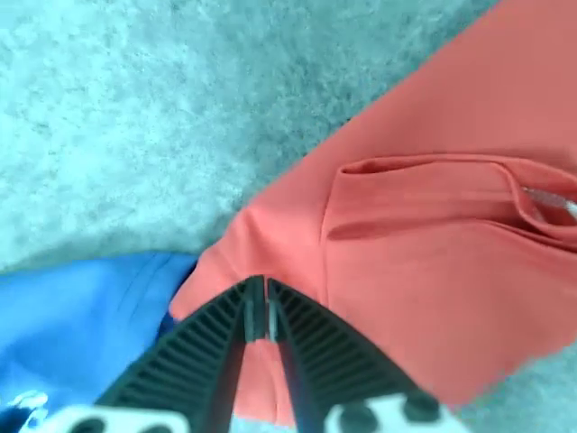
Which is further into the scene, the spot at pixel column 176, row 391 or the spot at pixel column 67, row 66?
the spot at pixel column 67, row 66

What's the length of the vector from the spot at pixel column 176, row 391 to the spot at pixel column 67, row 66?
13.2 centimetres

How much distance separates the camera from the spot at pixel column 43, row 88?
15.7 centimetres

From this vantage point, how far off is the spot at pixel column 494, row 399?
18.8 centimetres

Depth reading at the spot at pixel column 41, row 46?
15.3 centimetres

